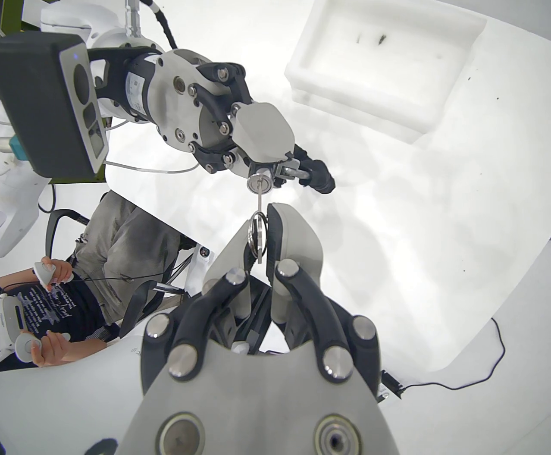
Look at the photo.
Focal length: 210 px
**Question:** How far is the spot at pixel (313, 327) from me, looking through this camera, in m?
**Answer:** 0.069 m

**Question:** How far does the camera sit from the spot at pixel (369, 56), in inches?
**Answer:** 12.7 in

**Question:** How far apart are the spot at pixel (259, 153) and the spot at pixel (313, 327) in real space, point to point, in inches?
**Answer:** 4.4 in

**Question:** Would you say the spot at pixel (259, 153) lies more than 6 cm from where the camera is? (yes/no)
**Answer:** yes

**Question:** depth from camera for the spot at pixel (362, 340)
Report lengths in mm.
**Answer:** 68 mm

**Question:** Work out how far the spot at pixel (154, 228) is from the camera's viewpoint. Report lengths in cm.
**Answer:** 71.0 cm

